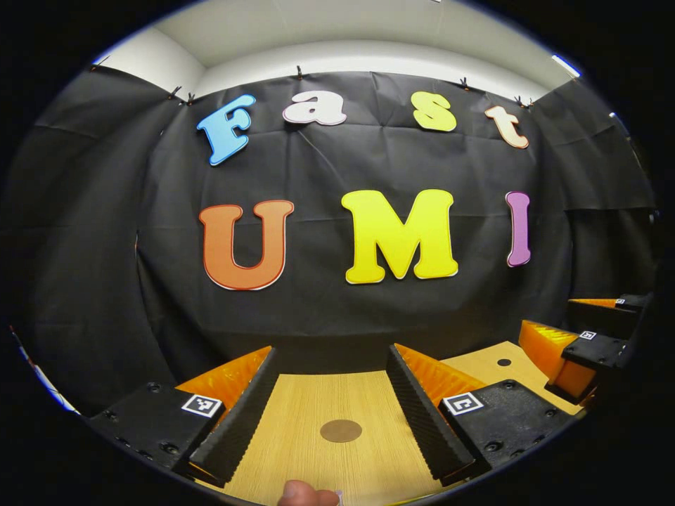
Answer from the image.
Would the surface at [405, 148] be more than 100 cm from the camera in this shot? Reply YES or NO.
NO

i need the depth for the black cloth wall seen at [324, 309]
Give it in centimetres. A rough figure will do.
67

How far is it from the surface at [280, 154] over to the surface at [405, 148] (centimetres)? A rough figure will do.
42

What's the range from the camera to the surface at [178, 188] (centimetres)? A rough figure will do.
66

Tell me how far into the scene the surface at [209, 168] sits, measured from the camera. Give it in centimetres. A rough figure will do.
68

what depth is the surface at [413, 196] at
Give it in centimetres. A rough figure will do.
65

